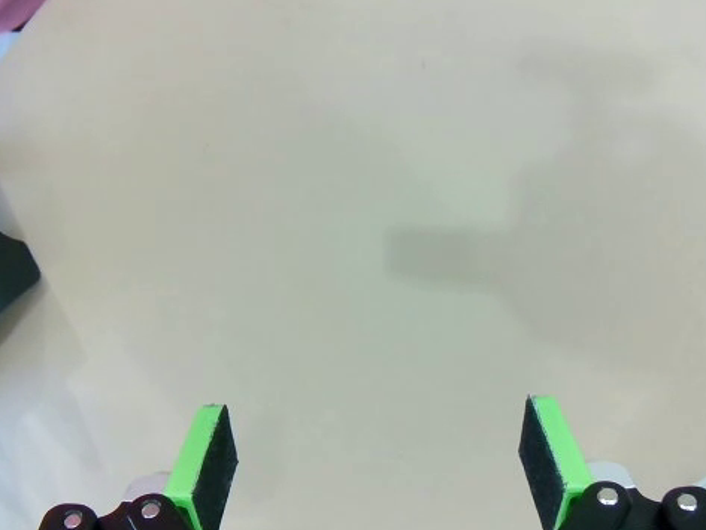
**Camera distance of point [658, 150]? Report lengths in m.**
0.280 metres

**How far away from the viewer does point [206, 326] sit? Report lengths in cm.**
38.2 centimetres

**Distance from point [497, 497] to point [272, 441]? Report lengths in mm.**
168 millimetres

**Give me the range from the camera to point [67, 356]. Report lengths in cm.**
43.0 centimetres

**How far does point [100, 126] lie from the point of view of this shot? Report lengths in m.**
0.379 metres

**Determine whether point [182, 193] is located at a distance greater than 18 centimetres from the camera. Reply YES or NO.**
YES

